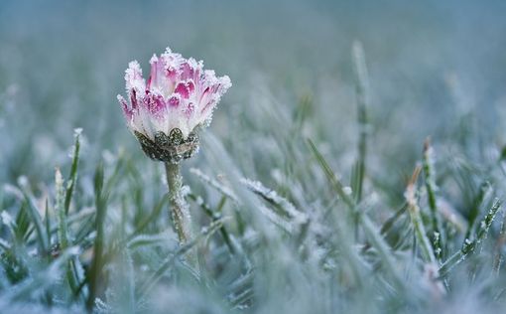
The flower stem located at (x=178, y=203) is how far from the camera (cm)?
14.4cm.
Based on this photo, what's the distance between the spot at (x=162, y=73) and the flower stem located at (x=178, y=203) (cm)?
2.1cm.
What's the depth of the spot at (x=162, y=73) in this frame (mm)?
146mm.
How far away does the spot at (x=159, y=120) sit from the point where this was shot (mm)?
139mm.
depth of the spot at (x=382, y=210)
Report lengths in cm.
18.7cm.
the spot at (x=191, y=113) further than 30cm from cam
No.
